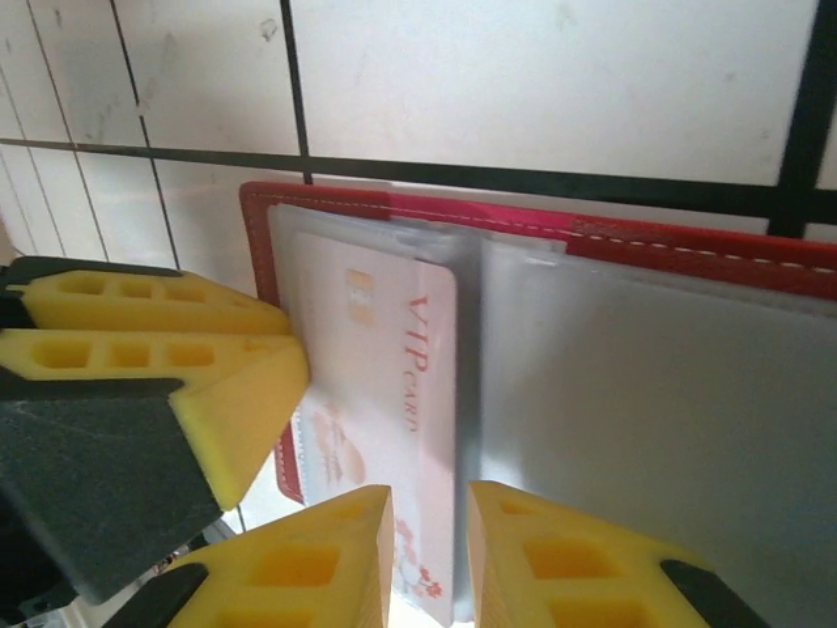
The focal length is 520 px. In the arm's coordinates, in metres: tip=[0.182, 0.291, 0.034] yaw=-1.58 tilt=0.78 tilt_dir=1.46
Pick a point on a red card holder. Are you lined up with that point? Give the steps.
Red card holder: at (794, 267)
Going straight down, the gripper lands at: (482, 470)
Error right in the image ~ 0.041 m
Error up in the image ~ 0.048 m
Image right, in the arm's axes = (cos(yaw), sin(yaw)) = (cos(-1.58), sin(-1.58)) = (-0.009, -1.000)
Image up, in the arm's axes = (-sin(yaw), cos(yaw)) = (1.000, -0.009)
Move = error right * image right + error up * image up = 0.041 * (-0.009, -1.000) + 0.048 * (1.000, -0.009) = (0.048, -0.041) m
Goal = tip + move = (0.182, 0.291) + (0.048, -0.041) = (0.230, 0.250) m
Length of the move = sqrt(0.048**2 + (-0.041)**2) = 0.063 m
Lined up (within 0.02 m)? 0.063 >= 0.02, so no
